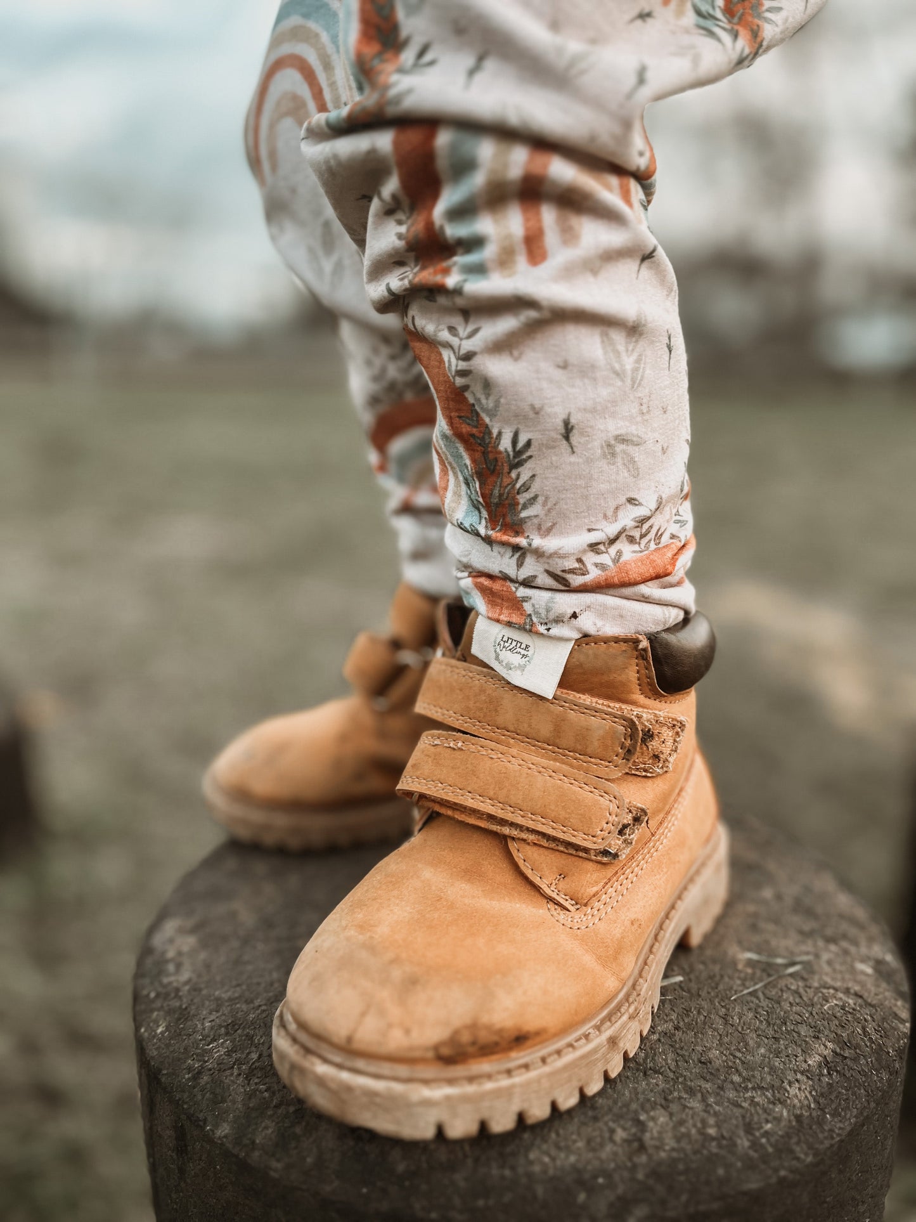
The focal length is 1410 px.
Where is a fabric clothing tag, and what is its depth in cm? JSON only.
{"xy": [522, 655], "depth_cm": 38.8}
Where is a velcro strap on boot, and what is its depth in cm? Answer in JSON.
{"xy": [552, 721], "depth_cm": 38.8}
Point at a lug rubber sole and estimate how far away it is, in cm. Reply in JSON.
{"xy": [504, 1077], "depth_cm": 35.7}
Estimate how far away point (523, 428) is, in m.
0.361
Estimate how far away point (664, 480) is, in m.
0.374
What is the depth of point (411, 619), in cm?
50.8
